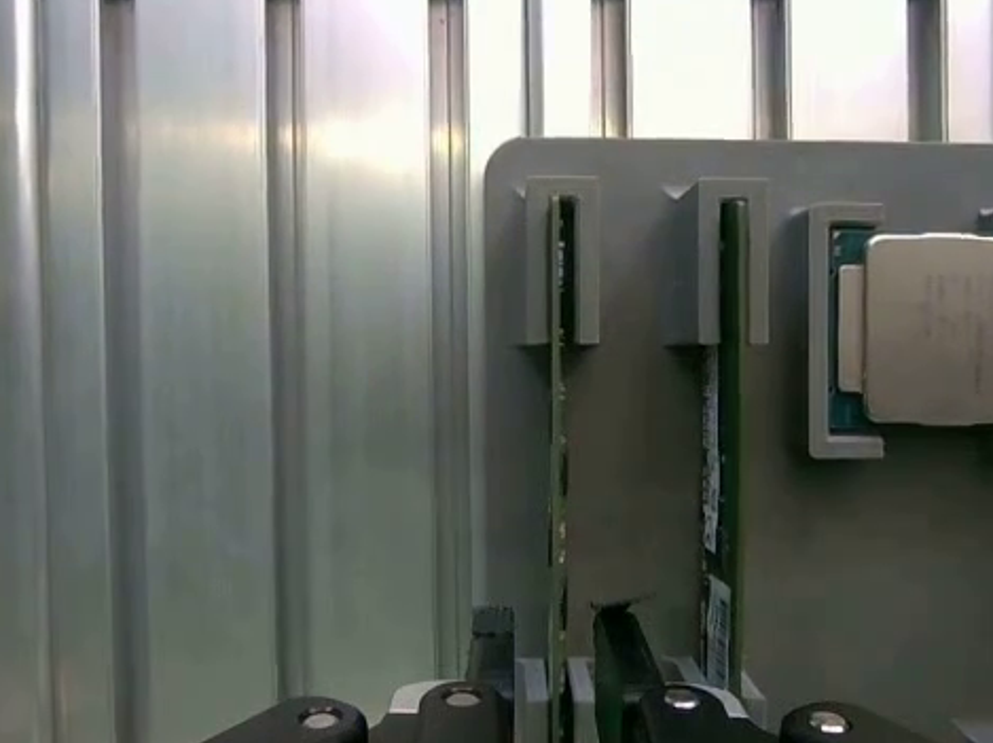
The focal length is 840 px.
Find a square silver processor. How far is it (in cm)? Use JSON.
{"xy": [947, 295], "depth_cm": 18.6}
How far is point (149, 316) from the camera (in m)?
0.201
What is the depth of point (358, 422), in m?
0.203
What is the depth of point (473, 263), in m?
0.203
